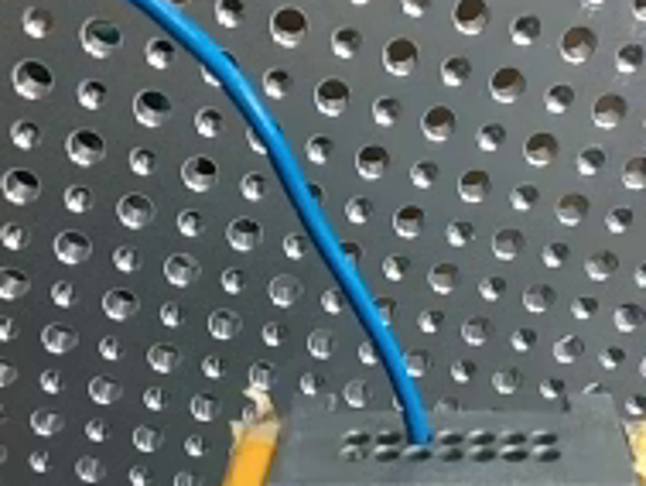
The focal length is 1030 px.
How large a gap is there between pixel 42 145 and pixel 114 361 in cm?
6.4

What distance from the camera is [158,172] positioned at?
27.3 cm

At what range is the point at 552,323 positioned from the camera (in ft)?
0.962

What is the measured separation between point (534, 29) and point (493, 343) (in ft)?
0.297

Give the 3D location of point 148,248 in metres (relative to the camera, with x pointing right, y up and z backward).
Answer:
(-0.046, -0.002, -0.282)

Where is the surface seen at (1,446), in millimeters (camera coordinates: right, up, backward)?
(-93, -60, -310)

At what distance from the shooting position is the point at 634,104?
0.266 m

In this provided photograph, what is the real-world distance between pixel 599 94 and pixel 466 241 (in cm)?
5.3

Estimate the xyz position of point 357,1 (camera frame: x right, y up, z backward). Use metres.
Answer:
(0.009, 0.058, -0.256)

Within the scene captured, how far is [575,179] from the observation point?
0.900 ft

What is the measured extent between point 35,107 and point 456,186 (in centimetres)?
10.7

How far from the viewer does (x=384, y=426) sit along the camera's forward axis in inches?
4.78

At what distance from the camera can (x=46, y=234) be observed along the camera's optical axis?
0.919ft

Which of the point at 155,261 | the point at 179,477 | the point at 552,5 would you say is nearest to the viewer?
the point at 552,5

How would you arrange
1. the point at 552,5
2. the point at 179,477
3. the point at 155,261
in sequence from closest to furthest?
1. the point at 552,5
2. the point at 155,261
3. the point at 179,477

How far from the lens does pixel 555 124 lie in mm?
268

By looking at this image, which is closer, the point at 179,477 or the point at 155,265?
the point at 155,265

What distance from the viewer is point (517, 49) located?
26.0 centimetres

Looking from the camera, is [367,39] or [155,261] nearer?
[367,39]

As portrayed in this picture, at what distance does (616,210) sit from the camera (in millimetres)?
282

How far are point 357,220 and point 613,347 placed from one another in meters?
0.087

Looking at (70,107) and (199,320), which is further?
(199,320)
